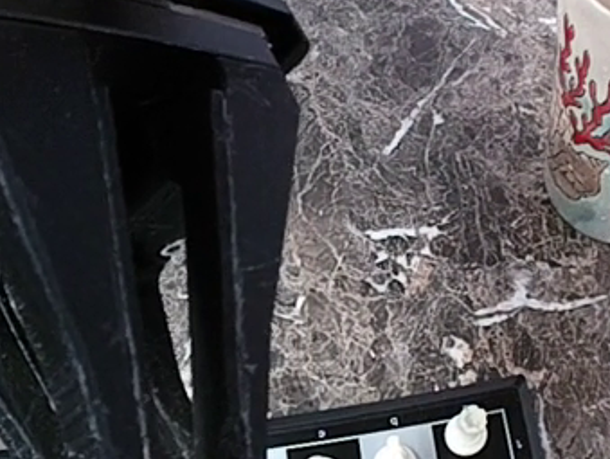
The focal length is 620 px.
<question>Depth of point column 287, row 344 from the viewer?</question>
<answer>In this image, the depth of point column 287, row 344 is roughly 0.298 m.</answer>
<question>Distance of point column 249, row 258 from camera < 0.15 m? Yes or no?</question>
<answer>Yes</answer>
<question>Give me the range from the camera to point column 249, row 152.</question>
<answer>Point column 249, row 152 lies at roughly 0.101 m from the camera.</answer>
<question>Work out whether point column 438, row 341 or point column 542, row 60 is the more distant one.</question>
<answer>Between point column 438, row 341 and point column 542, row 60, the more distant from the lens is point column 542, row 60.</answer>
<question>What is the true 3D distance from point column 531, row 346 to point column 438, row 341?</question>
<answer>Straight-line distance, point column 531, row 346 to point column 438, row 341: 0.046 m.</answer>
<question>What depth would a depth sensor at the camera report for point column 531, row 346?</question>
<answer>Point column 531, row 346 appears at a camera distance of 0.279 m.</answer>
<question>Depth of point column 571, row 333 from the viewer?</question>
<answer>From the viewpoint of this photo, point column 571, row 333 is 0.279 m away.</answer>
